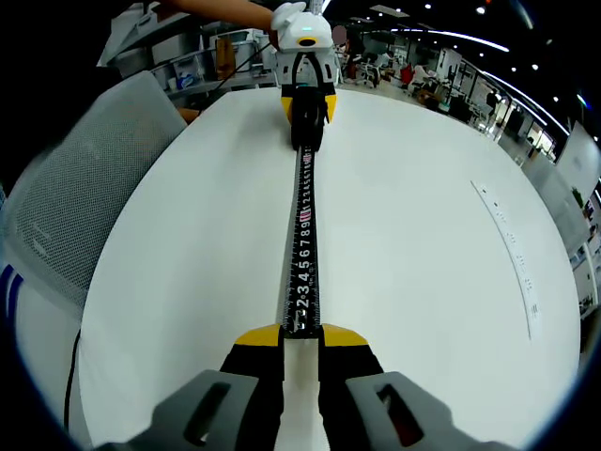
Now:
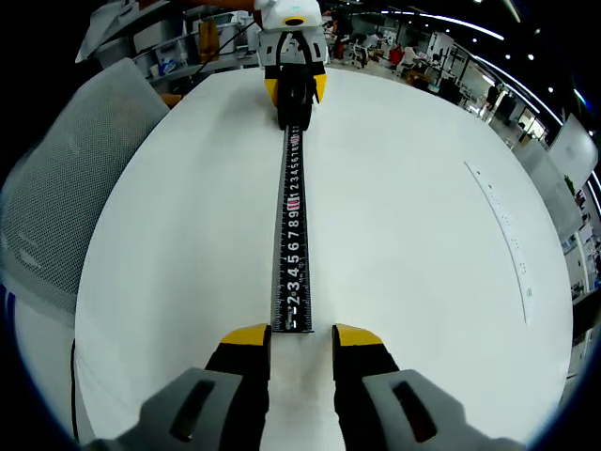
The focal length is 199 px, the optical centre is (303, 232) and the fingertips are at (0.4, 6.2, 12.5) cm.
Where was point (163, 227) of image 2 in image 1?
[179, 235]
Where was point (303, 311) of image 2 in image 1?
[312, 313]
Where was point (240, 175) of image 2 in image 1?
[255, 190]
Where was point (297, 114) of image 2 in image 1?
[309, 134]
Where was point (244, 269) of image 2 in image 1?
[257, 274]
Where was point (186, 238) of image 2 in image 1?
[201, 245]
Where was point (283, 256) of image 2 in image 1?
[294, 262]
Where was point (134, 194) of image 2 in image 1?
[152, 203]
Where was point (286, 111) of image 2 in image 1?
[299, 131]
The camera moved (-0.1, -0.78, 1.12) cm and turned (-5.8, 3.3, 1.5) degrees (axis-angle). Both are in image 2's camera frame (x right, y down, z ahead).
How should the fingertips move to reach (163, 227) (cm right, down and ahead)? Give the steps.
Same point in image 1: (179, 235)
Lens distortion: too large to triangulate
Estimated depth ≈ 15.9 cm
Right of the camera ≈ -13.7 cm
Down from the camera ≈ -0.5 cm
Offset = (right, down, depth) - fingertips = (-13.7, -0.5, 15.9) - (0.4, 6.2, 12.5) = (-14.1, -6.7, 3.4) cm
Between the fingers? no
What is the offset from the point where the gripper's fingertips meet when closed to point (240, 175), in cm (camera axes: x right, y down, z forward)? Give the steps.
Same point in image 1: (255, 190)
Lens distortion: small
Corrected for the turn = (255, 190) rotated by (5.8, -3.3, -1.5) degrees = (240, 169)
Shift in y = 169 - 175 = -6 px, too small to triangulate
Estimated depth ≈ 19.6 cm
Right of the camera ≈ -6.6 cm
Down from the camera ≈ -6.1 cm
Offset = (right, down, depth) - fingertips = (-6.6, -6.1, 19.6) - (0.4, 6.2, 12.5) = (-7.0, -12.3, 7.1) cm
Between the fingers? no
